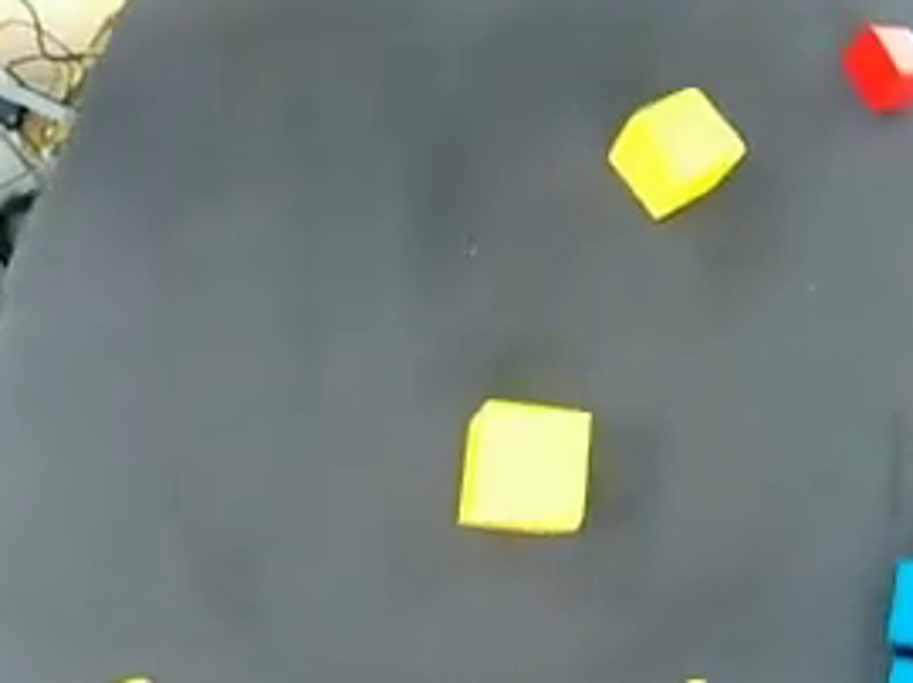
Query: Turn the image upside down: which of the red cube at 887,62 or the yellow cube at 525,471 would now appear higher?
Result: the yellow cube
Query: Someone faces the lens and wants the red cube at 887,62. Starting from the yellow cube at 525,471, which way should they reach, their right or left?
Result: left
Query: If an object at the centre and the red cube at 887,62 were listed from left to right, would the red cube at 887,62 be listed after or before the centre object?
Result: after
